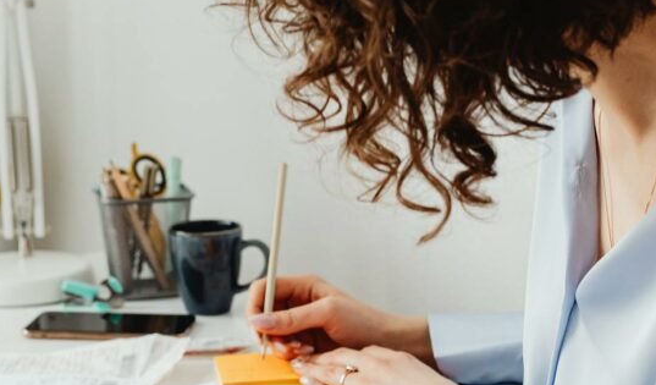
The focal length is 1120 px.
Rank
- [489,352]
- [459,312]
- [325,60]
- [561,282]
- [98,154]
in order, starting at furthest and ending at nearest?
[98,154], [459,312], [489,352], [561,282], [325,60]

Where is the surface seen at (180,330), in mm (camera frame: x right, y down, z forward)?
(-167, 156, 1262)

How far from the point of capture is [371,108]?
0.75 m

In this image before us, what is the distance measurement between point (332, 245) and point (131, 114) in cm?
42

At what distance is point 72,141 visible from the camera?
1846 mm

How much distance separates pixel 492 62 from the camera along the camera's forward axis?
0.69 m

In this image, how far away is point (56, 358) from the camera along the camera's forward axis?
116 centimetres

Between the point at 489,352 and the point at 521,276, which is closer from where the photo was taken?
the point at 489,352

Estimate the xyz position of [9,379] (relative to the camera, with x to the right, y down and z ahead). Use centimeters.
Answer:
(-31, 18, 108)

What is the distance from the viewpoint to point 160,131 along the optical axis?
67.1 inches

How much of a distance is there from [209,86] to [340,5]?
0.94 meters

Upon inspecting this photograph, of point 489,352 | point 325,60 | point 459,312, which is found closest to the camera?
point 325,60

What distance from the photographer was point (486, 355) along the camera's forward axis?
1.09 m

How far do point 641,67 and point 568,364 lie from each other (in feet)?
0.75

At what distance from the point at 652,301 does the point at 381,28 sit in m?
0.27

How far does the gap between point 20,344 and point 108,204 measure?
233mm

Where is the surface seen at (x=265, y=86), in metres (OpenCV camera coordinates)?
(-0.09, -0.15, 1.55)

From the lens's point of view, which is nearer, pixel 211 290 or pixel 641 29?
pixel 641 29

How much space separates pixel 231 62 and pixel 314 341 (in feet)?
1.80

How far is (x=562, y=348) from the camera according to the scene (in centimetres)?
87

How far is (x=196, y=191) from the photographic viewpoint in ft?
5.50

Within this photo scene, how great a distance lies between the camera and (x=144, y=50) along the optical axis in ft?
5.56

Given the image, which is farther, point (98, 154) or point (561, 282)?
point (98, 154)
